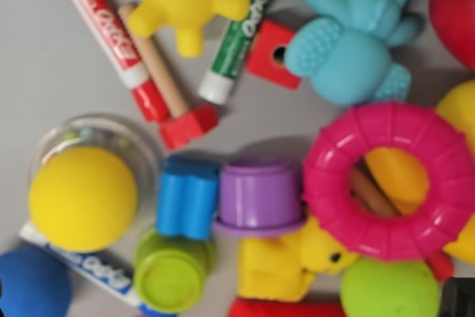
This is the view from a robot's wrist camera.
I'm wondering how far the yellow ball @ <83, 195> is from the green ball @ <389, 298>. Roughly 193 millimetres.
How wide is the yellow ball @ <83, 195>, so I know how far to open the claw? Probably around 60 millimetres.
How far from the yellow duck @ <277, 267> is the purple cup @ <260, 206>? That's roughly 51 millimetres.
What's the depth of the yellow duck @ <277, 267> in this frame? Approximately 349 millimetres.
